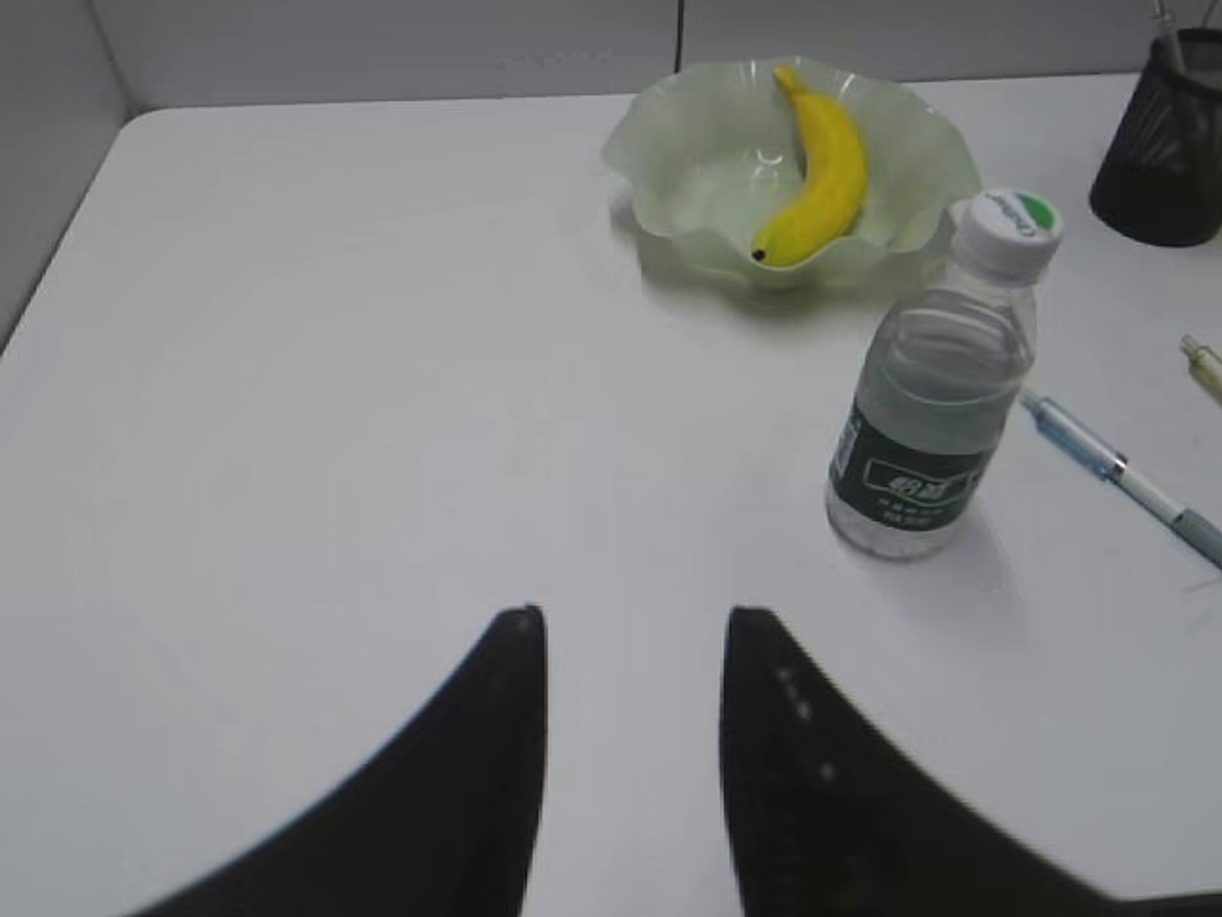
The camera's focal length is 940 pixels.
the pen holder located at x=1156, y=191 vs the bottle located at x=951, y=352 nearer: bottle
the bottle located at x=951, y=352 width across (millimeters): 54
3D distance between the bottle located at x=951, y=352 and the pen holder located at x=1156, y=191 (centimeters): 32.2
